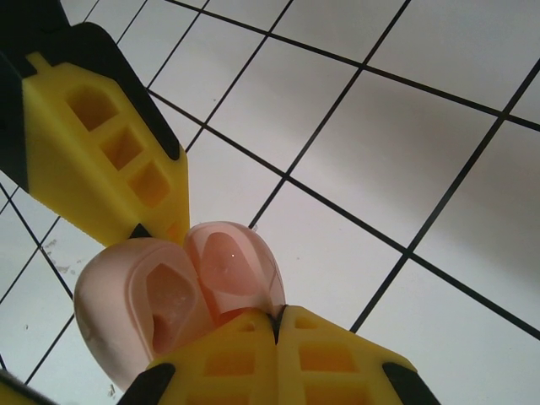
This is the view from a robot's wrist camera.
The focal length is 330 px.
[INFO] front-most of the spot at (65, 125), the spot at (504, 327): spot at (65, 125)
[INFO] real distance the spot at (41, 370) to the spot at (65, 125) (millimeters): 313
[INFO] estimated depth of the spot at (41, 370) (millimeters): 296
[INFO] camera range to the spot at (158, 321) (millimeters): 79
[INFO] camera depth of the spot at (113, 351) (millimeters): 79
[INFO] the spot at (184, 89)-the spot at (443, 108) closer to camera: spot at (443, 108)
